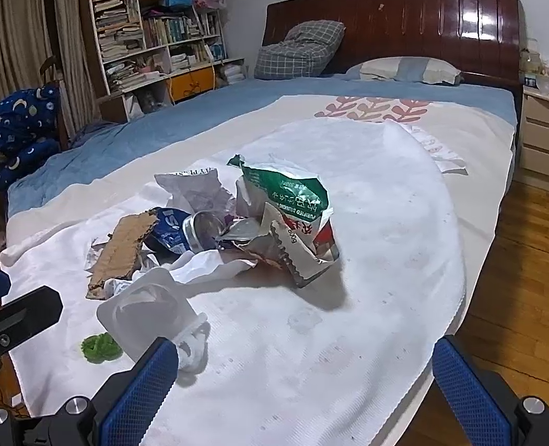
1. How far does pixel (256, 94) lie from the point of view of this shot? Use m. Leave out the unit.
1.459
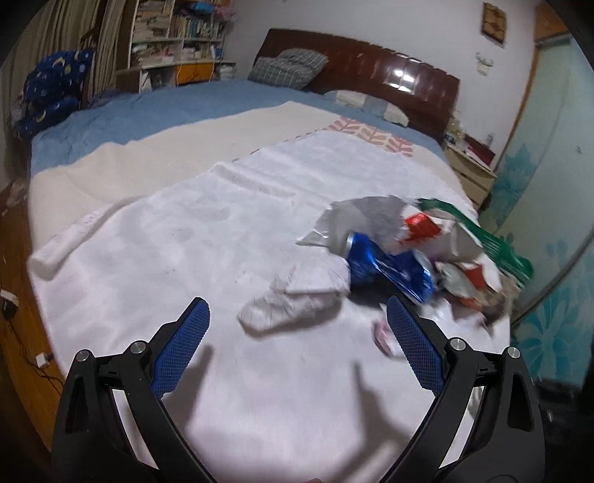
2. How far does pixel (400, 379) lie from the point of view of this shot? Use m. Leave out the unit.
0.127
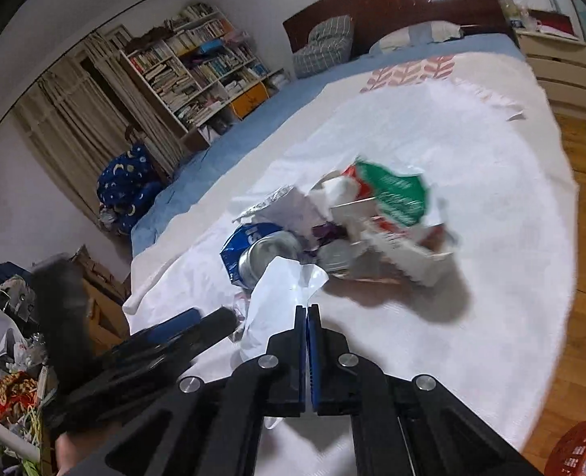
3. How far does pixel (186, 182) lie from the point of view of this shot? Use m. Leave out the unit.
1.125
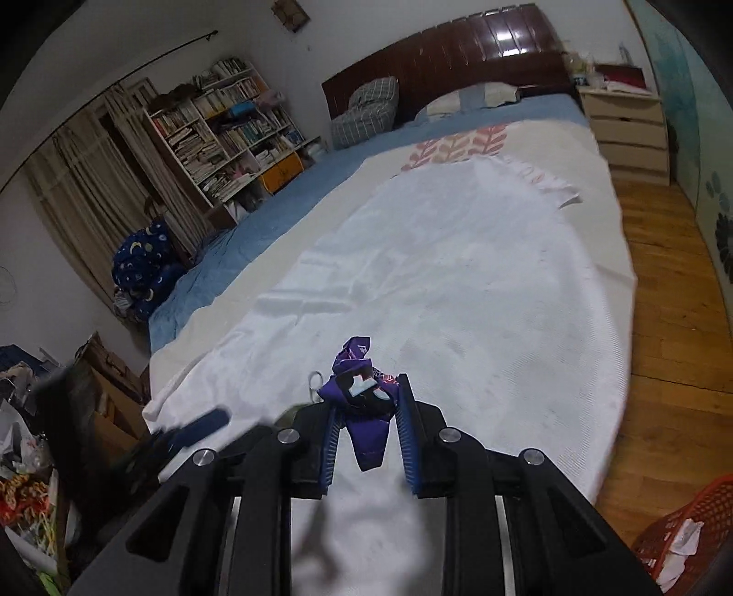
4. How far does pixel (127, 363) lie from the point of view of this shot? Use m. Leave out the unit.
1.734
